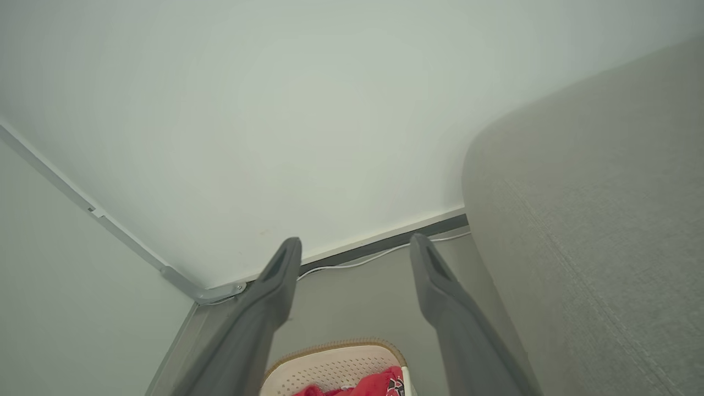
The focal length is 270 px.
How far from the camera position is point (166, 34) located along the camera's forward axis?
50.1 centimetres

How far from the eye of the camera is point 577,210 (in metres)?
0.245

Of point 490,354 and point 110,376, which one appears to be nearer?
point 490,354

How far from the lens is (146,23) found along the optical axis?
490mm

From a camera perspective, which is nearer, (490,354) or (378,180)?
(490,354)

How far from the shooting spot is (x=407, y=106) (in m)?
0.572

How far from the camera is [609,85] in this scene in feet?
1.120

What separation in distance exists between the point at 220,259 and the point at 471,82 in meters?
0.854

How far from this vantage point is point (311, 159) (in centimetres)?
65.7

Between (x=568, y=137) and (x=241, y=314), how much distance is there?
15.34 inches

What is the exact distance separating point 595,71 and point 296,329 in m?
0.901

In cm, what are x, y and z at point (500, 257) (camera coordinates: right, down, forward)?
(20.8, 5.1, 37.0)

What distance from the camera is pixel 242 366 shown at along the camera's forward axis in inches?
2.44

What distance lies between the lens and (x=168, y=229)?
2.672 ft

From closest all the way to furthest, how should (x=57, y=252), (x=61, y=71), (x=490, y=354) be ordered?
(x=490, y=354), (x=61, y=71), (x=57, y=252)

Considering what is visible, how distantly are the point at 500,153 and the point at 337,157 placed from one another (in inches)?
14.46

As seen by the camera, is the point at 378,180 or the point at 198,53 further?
the point at 378,180

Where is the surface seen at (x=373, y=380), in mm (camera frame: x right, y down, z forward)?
(43, 282, 474)

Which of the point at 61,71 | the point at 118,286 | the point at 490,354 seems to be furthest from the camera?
the point at 118,286

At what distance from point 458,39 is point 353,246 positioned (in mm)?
559

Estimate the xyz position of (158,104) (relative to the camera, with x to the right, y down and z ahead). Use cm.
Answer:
(-41.5, -25.3, 58.4)

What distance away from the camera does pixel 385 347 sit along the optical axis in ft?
1.433

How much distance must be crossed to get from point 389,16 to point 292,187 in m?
0.424
